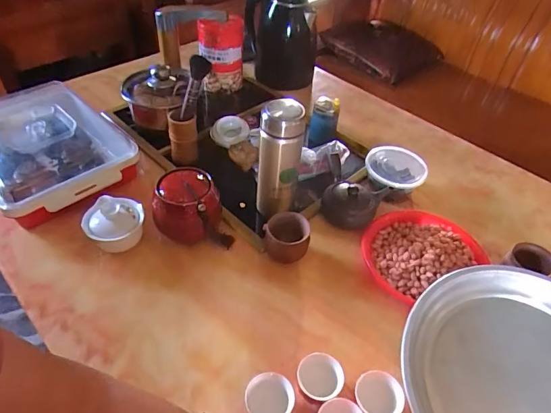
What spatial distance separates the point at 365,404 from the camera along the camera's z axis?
461 millimetres

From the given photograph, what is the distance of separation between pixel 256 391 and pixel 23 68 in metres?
1.28

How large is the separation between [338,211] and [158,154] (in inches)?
14.55

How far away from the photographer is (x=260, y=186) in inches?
26.71

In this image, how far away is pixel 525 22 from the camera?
1436mm

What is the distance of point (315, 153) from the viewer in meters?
0.72

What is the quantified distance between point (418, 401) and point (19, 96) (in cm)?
82.0

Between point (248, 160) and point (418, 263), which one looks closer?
point (418, 263)

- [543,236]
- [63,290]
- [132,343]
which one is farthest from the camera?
[543,236]

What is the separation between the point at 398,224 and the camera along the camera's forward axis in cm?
68.9

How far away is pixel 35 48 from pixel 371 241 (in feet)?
3.85

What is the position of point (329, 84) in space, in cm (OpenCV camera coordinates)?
(12.8, -29.3, 95.4)

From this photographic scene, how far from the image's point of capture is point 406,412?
466mm

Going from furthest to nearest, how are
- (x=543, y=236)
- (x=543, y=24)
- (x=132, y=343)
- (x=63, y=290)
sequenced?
(x=543, y=24) → (x=543, y=236) → (x=63, y=290) → (x=132, y=343)

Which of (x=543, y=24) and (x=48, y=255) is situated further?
(x=543, y=24)

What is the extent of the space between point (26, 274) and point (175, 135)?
1.067ft

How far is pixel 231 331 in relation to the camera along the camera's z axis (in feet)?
1.81

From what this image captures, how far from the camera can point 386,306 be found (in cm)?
57.7

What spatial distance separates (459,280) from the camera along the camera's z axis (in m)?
0.56

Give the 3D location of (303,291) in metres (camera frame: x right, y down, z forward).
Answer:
(0.043, 0.129, 0.606)

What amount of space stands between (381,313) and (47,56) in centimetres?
123.6

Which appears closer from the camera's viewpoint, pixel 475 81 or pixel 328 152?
pixel 328 152

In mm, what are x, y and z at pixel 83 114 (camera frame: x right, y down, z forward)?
(-366, -176, 760)
